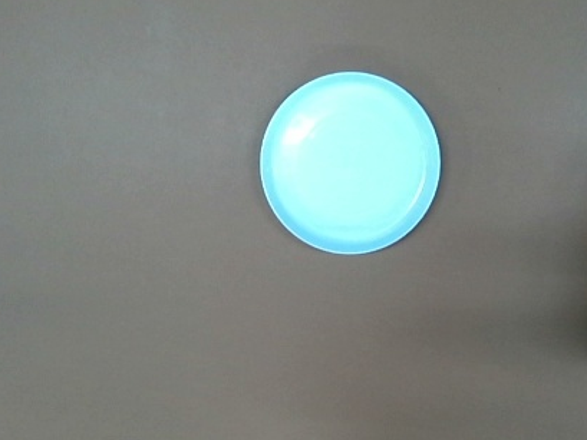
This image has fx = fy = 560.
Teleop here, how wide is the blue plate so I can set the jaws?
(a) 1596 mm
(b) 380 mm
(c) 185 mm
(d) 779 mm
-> c
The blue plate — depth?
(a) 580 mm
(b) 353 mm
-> a
